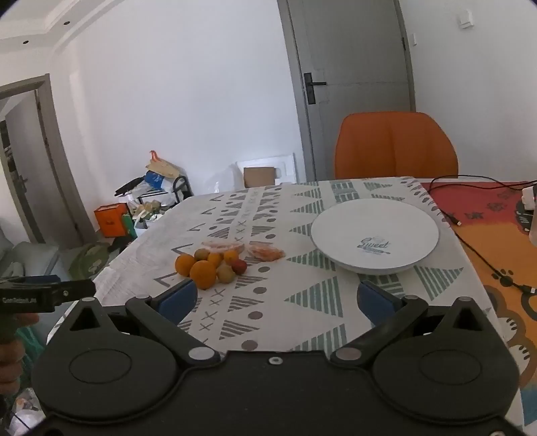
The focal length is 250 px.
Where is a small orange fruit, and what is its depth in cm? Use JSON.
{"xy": [204, 271], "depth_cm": 35.6}
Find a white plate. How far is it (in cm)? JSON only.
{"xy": [377, 236], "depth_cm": 39.8}
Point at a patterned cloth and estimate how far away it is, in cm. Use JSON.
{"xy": [297, 302], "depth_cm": 31.3}
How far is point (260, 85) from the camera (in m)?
1.624
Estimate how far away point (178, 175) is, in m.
1.939
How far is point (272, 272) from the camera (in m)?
0.377
